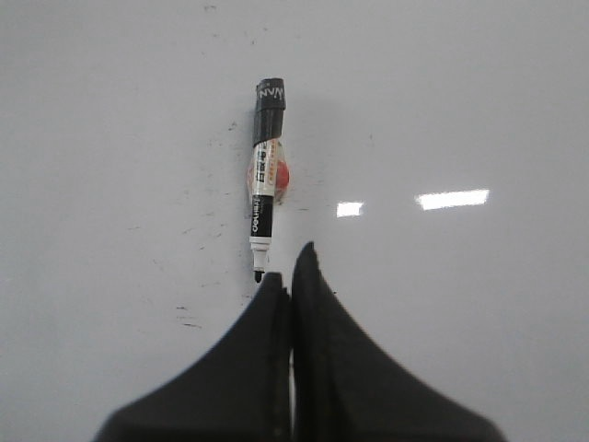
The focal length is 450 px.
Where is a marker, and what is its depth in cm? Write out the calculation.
Location: (271, 105)
Edges: (253, 179), (276, 180)
Span in the image = sqrt((276 - 253)**2 + (180 - 179)**2) = 23 px
Actual span ~ 1.6 cm
Distance = focal length * actual span / span in the image = 450 * 1.6 / 23 = 31.3 cm
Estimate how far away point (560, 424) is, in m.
0.308
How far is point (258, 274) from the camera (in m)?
0.307
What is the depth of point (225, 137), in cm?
33.4
